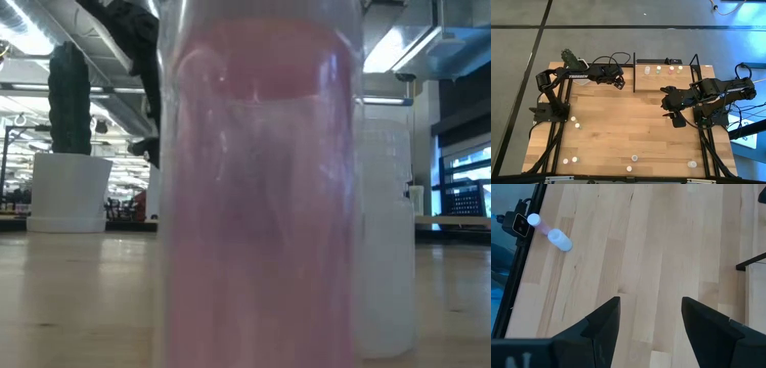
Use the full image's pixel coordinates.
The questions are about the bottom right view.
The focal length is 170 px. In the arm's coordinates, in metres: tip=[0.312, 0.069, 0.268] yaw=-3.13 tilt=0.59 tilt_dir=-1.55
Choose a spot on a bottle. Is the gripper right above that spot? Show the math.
Bottle: at (559, 239)
Going straight down, the gripper lands at: (640, 312)
Gap right in the picture ~ -0.171 m
Gap up in the picture ~ 0.150 m
Picture right, in the arm's axes = (cos(yaw), sin(yaw)) = (cos(-3.13), sin(-3.13)) = (-1.000, -0.012)
Picture up, in the arm's axes = (-sin(yaw), cos(yaw)) = (0.012, -1.000)
Move = gap right * picture right + gap up * picture up = -0.171 * (-1.000, -0.012) + 0.150 * (0.012, -1.000) = (0.173, -0.148) m
Target = tip + move = (0.312, 0.069) + (0.173, -0.148) = (0.485, -0.079) m
Length of the move = sqrt(0.173**2 + (-0.148)**2) = 0.228 m
Lined up (within 0.02 m)? 0.228 >= 0.02, so no
